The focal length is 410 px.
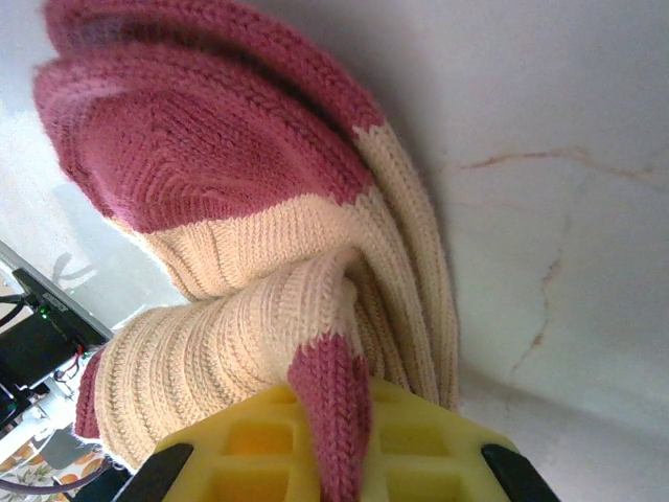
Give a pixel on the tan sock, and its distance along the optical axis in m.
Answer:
(210, 157), 0.072 m

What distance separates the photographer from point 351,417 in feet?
0.188

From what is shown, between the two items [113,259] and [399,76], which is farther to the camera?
[113,259]

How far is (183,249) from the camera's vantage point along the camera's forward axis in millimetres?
97

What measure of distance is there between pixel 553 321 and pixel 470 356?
0.022 meters

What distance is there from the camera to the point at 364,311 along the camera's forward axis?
7.7 cm

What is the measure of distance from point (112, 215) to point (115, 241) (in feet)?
0.354

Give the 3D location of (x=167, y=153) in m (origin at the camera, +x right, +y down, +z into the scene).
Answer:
(-0.030, -0.018, 0.074)

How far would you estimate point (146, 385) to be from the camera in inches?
3.69

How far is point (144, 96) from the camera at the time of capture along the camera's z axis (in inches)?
2.67

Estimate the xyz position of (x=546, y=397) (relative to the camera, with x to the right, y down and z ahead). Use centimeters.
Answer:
(4.2, 2.9, 7.9)

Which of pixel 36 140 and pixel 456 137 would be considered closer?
pixel 456 137

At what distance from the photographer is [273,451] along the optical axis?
0.231 feet

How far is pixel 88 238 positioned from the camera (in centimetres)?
21.8

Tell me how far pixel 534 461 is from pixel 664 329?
51 millimetres

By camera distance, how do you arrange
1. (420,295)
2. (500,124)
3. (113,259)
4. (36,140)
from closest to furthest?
1. (500,124)
2. (420,295)
3. (36,140)
4. (113,259)

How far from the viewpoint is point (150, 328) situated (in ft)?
0.334
